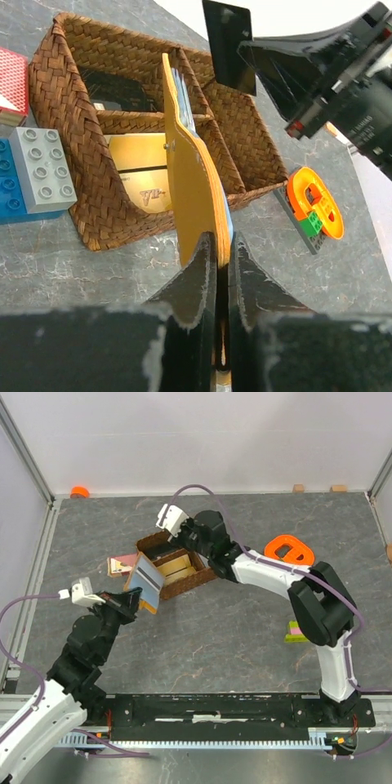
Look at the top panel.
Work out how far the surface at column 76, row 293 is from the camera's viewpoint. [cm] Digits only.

29.5

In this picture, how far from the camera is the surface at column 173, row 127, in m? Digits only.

0.165

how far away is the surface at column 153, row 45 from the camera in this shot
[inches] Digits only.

15.2

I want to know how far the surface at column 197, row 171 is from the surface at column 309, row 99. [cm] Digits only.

16.0

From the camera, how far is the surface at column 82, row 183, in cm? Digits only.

30.1

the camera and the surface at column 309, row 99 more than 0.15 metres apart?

Yes.

